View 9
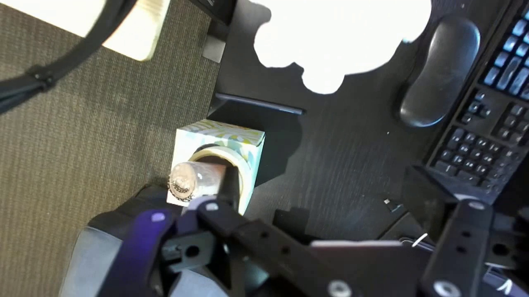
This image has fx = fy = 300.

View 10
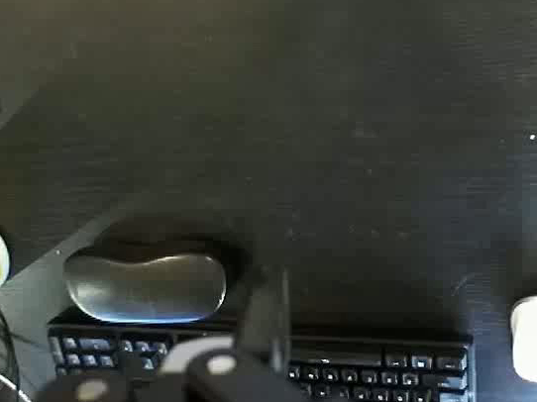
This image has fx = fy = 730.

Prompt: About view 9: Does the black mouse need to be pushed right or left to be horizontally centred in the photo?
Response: left

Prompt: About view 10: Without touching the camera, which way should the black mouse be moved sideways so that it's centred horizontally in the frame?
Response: right

